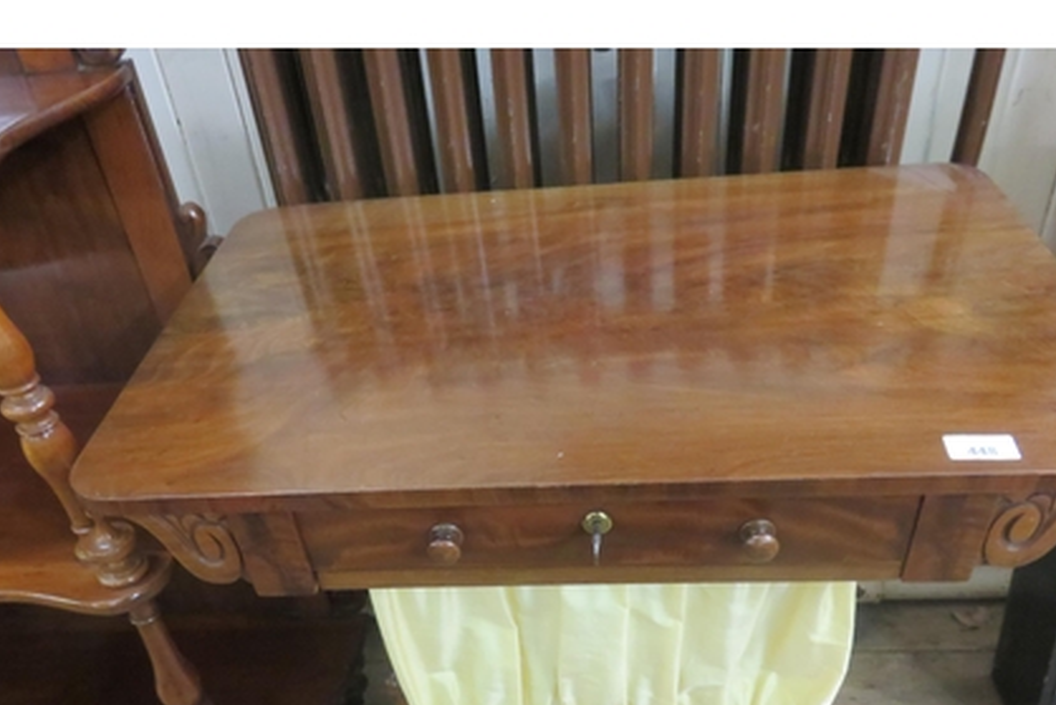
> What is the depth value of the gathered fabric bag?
Approx. 105.7 centimeters
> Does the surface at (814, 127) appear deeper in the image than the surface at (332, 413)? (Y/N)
Y
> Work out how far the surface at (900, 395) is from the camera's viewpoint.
Approx. 86.1 centimeters
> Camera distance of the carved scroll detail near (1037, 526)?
Approx. 85.1 centimeters
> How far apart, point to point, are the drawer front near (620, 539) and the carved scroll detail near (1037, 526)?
Approx. 27.6 centimeters
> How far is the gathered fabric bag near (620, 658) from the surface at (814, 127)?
Approx. 48.1 centimeters
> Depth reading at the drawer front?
Approx. 88.5 centimeters
